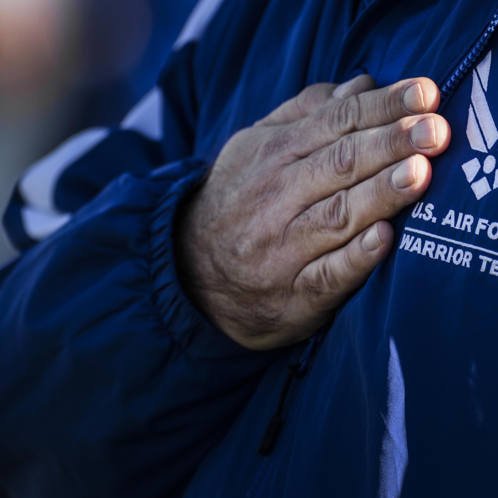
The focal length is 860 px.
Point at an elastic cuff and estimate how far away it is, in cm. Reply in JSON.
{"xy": [169, 281], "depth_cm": 53.2}
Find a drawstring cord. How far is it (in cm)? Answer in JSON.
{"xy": [284, 394], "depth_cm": 47.9}
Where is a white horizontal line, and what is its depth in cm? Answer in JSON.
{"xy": [473, 247], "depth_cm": 39.8}
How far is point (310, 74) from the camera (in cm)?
56.5
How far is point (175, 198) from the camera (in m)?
0.567
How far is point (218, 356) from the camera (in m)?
0.519
